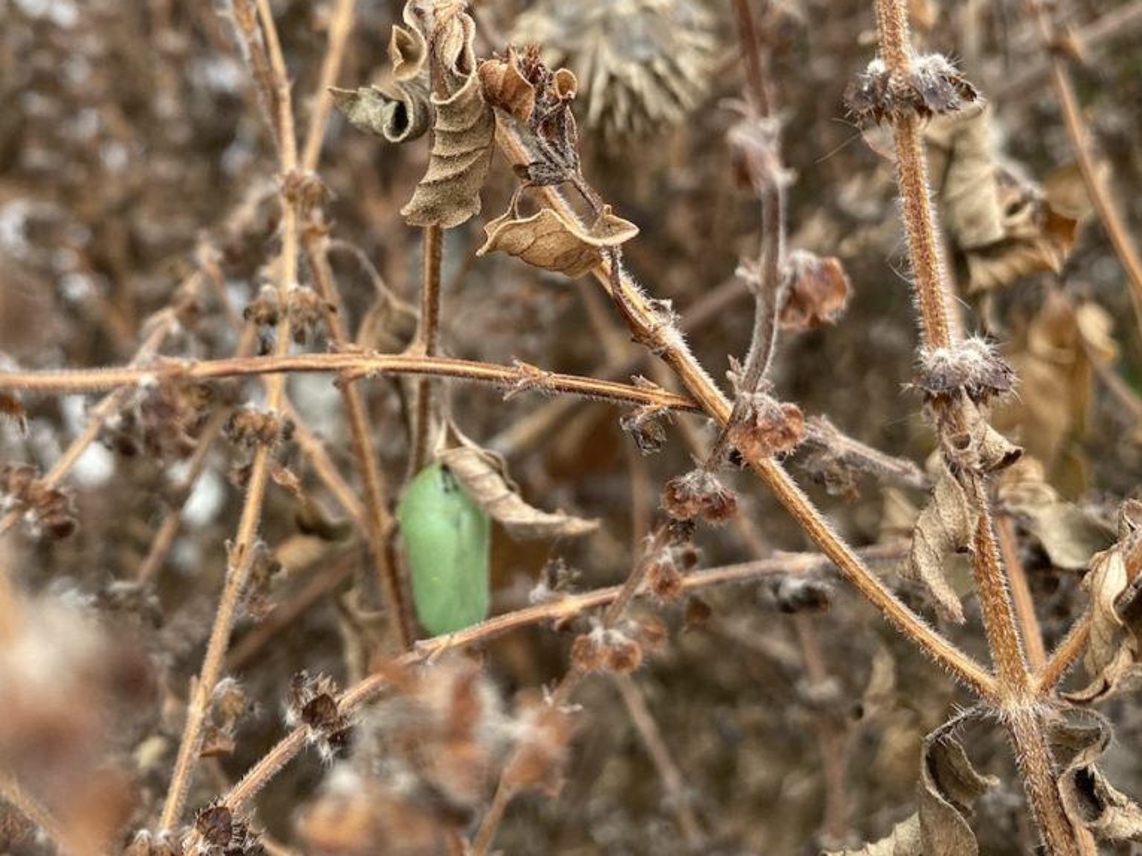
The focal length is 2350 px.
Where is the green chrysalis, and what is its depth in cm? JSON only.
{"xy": [445, 551], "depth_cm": 39.6}
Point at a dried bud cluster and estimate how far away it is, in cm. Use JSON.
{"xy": [910, 90], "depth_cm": 35.8}
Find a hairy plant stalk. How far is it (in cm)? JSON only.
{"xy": [340, 369], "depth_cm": 36.8}
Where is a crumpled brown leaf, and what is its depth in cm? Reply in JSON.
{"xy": [450, 117], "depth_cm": 34.8}
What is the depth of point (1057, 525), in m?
0.408
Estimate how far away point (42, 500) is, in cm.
38.9
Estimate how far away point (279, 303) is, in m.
0.395
